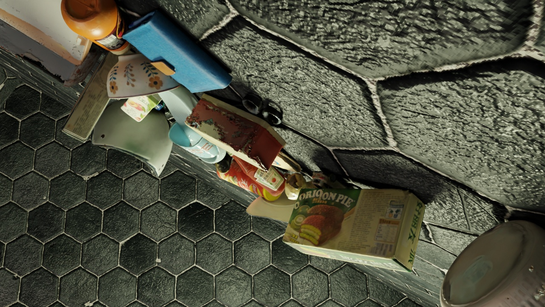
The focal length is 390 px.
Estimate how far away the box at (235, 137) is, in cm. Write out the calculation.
Edge pixels: (193, 108), (277, 155)
Physical size parallel to the image plane ≈ 16.4 cm
Apparent size = √((277 - 193)² + (155 - 108)²) = 96 px
Depth = focal length · physical size / apparent size = 390 · 16.4 / 96 = 66.6 cm
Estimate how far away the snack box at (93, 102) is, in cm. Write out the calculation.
Edge pixels: (118, 55), (72, 137)
Physical size parallel to the image plane ≈ 17.7 cm
Apparent size = √((118 - 72)² + (137 - 55)²) = 94 px
Depth = focal length · physical size / apparent size = 390 · 17.7 / 94 = 73.4 cm
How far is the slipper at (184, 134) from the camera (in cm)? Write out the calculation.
Edge pixels: (171, 89), (212, 163)
Physical size parallel to the image plane ≈ 17.3 cm
Apparent size = √((212 - 171)² + (163 - 89)²) = 85 px
Depth = focal length · physical size / apparent size = 390 · 17.3 / 85 = 79.4 cm
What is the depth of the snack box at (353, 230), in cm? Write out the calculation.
Edge pixels: (292, 210), (419, 234)
Physical size parallel to the image plane ≈ 22.4 cm
Apparent size = √((419 - 292)² + (234 - 210)²) = 129 px
Depth = focal length · physical size / apparent size = 390 · 22.4 / 129 = 67.7 cm
